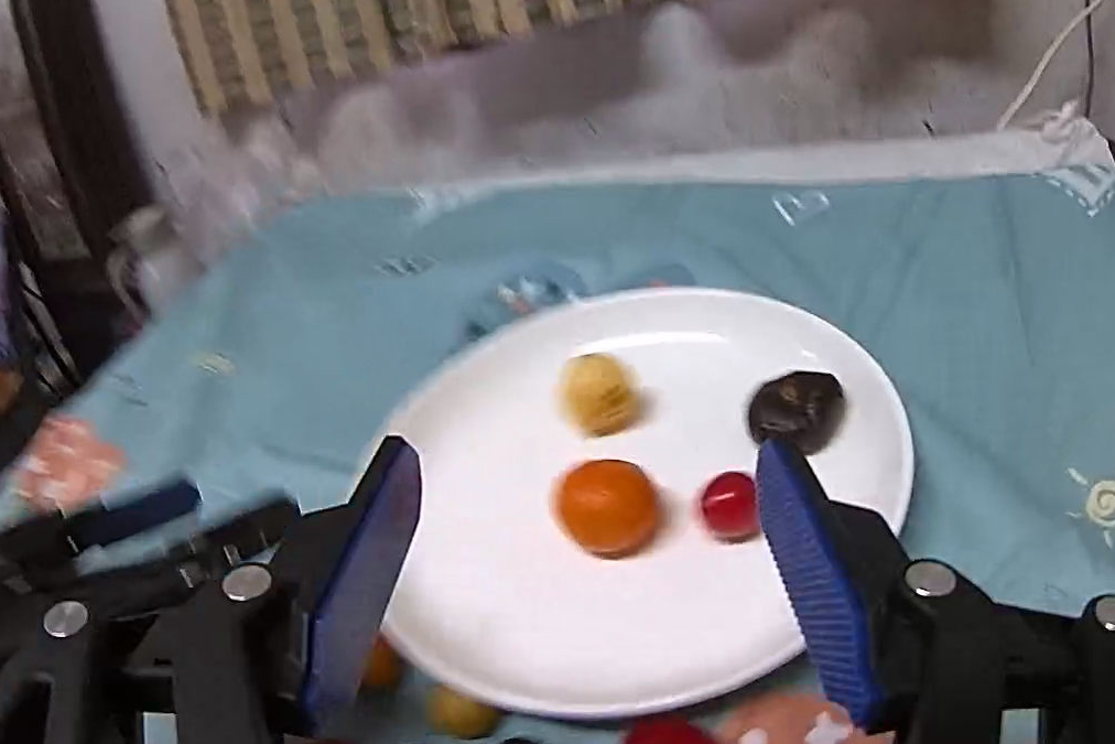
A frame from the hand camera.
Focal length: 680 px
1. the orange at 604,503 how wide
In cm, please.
About 4.3 cm
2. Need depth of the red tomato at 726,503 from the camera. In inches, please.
About 10.3 in
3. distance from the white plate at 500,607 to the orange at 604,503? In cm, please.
About 6.7 cm
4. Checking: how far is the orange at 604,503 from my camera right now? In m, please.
About 0.266 m
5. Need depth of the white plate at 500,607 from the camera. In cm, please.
About 26.5 cm
